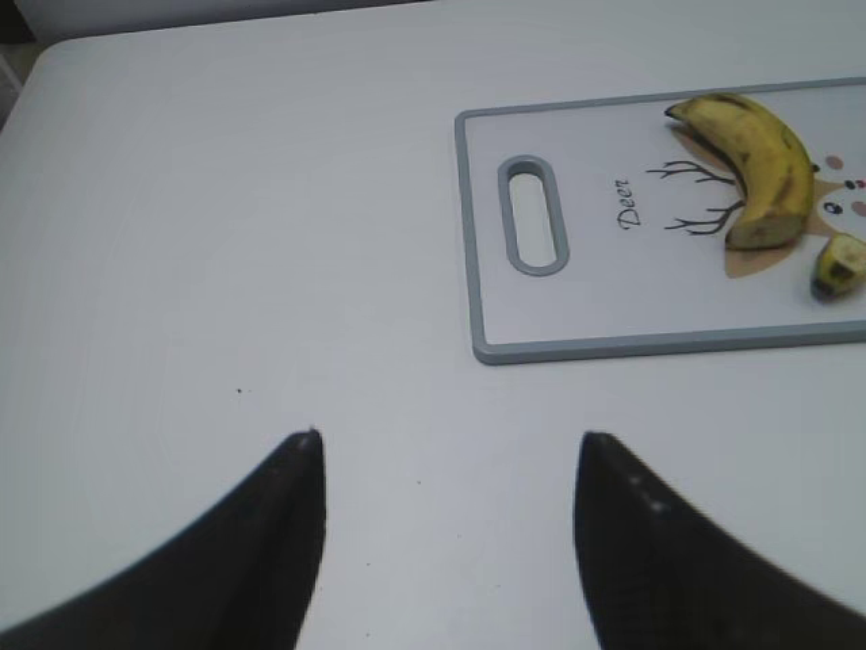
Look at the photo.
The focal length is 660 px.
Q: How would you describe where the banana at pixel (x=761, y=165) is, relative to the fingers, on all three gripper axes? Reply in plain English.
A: To get to the banana at pixel (x=761, y=165): 7.8in to the right, 0.3in up and 12.6in forward.
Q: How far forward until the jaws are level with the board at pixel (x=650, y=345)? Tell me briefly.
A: Still 9.7in.
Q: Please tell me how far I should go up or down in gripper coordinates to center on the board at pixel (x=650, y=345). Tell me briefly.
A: It's 3.2in down.
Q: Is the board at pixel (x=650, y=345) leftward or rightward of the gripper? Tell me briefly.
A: Right.
